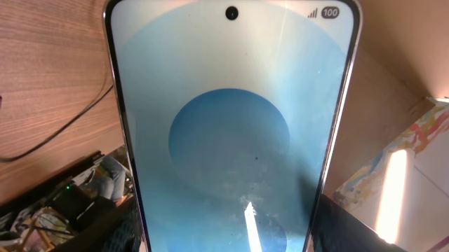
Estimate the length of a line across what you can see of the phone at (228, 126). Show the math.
Real size: about 7.1 cm
Endpoints: (123, 126), (337, 126)
Apparent size = 337 - 123 = 214 px
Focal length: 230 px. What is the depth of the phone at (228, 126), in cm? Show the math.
Depth = focal length * real size / apparent size = 230 * 7.1 / 214 = 7.6 cm
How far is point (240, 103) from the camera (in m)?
0.073
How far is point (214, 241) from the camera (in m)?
0.095
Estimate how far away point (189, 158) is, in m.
0.080
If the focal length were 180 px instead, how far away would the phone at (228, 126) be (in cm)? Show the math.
Depth = focal length * real size / apparent size = 180 * 7.1 / 214 = 6.0 cm
